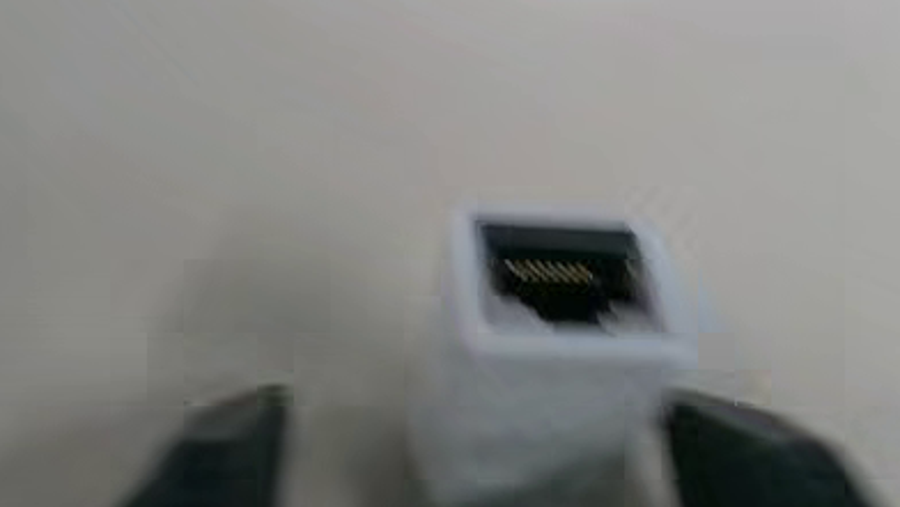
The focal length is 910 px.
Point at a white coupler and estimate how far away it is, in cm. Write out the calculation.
Pixel: (552, 372)
Endpoints: (426, 352), (658, 411)
Apparent span = √((658 − 426)² + (411 − 352)²) = 239 px
Real span ≈ 2.4 cm
Distance = focal length × real span / apparent span = 910 × 2.4 / 239 = 9.1 cm
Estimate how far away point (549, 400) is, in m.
0.088
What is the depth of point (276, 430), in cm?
9.5
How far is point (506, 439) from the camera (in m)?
0.092
